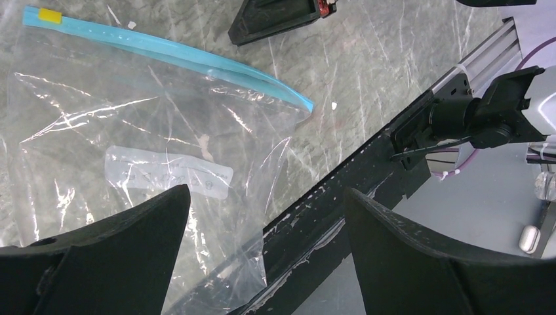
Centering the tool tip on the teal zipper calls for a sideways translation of 11.0 centimetres to the left.
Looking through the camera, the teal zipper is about 27.1 centimetres away.
